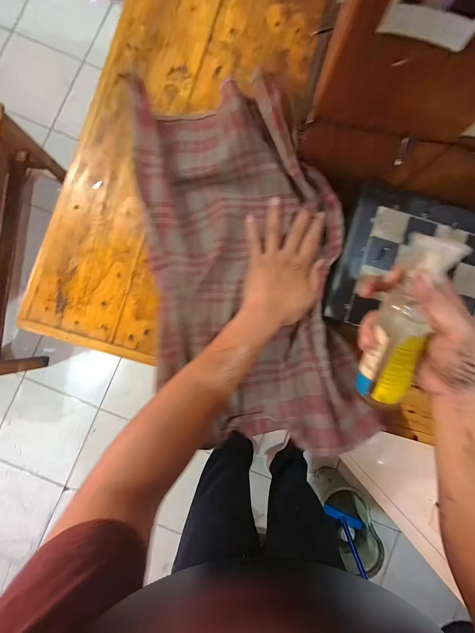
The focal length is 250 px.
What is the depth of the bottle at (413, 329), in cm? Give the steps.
Endpoints: (441, 238), (369, 401)
True span ≈ 17.7 cm
Span in the image = √((441 - 369)² + (401 - 238)²) = 178 px
Distance from the camera = focal length × true span / span in the image = 250 × 17.7 / 178 = 24.9 cm
